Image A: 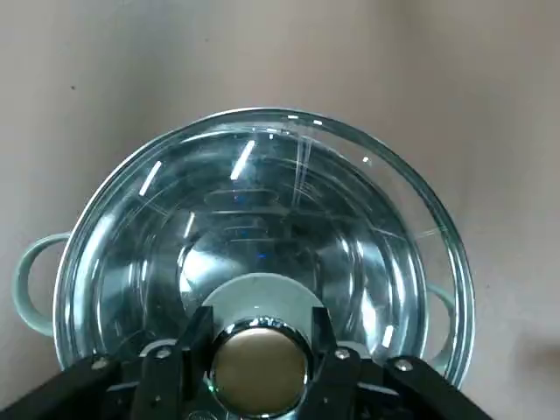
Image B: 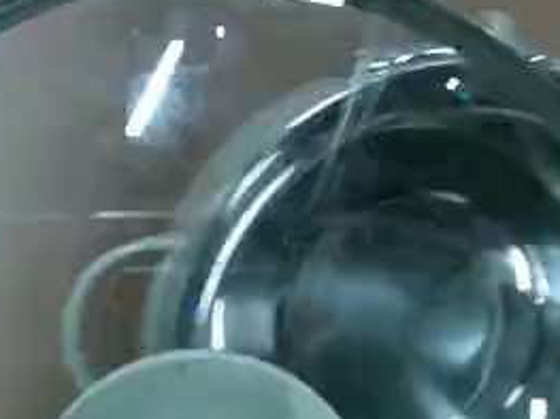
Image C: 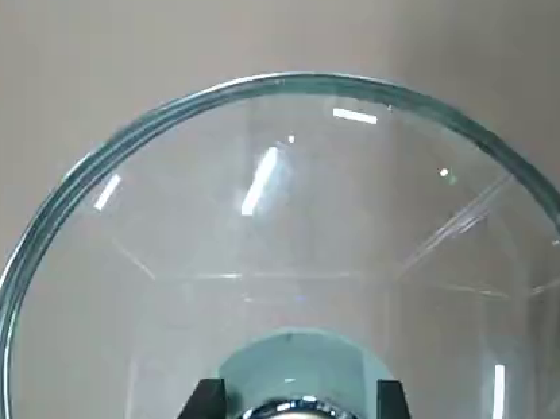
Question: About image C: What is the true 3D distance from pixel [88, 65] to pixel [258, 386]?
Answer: about 12.4 inches

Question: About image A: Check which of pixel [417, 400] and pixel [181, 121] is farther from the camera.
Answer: pixel [181, 121]

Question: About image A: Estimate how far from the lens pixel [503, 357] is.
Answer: about 14.7 inches

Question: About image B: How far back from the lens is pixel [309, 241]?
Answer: about 9.9 inches

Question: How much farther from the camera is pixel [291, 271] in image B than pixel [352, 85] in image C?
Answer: 2.2 inches

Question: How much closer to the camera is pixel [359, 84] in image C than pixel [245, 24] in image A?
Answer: 5.7 inches

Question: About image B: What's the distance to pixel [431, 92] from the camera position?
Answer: about 8.8 inches

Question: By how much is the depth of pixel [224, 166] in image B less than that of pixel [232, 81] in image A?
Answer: 3.7 inches

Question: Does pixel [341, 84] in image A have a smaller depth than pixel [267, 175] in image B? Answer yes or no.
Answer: no

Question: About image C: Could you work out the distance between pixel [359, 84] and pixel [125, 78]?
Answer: about 9.2 inches

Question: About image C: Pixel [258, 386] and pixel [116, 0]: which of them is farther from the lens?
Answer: pixel [116, 0]

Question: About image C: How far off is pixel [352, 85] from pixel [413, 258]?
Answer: about 7.2 inches

